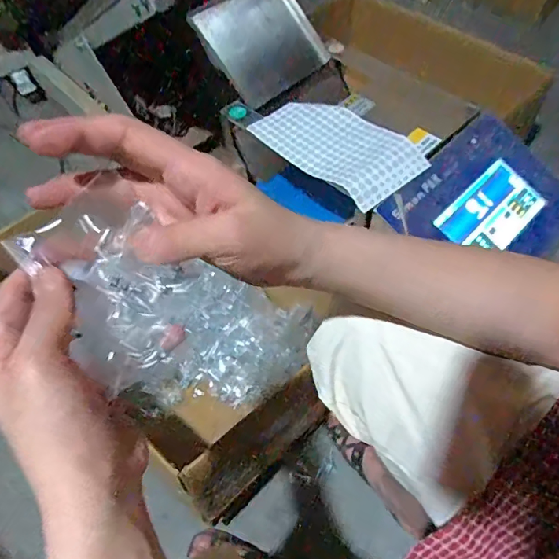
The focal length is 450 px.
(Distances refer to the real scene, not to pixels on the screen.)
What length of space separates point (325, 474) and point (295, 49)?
27.57 inches

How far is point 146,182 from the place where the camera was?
11.50 inches

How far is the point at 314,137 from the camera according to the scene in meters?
0.638

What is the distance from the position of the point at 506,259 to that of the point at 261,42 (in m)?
0.575

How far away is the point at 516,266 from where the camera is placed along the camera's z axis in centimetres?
34.1

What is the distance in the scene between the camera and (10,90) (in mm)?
1356

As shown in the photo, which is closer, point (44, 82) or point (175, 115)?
point (175, 115)

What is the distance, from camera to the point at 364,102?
2.232 ft

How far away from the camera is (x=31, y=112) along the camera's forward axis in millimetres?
1360

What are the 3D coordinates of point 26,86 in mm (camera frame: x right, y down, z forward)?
(-705, -533, 1345)

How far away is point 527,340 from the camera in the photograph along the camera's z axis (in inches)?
12.74

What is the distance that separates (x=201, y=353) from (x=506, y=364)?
1.844 ft

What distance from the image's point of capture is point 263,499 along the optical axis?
0.705 m

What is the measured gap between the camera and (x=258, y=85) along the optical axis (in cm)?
72.3

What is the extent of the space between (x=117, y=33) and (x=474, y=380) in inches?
37.45

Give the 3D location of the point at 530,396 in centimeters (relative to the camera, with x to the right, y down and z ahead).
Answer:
(20.0, 9.3, 34.4)

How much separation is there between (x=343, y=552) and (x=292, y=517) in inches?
3.70

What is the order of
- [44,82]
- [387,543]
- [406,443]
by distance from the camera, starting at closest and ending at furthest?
[406,443] < [387,543] < [44,82]

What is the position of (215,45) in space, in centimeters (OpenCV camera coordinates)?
(-9.2, -33.6, 69.1)

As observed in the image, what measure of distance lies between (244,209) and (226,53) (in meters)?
0.534

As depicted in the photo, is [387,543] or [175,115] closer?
[387,543]

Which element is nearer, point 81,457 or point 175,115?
point 81,457

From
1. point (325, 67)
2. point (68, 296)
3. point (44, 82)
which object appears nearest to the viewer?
point (68, 296)
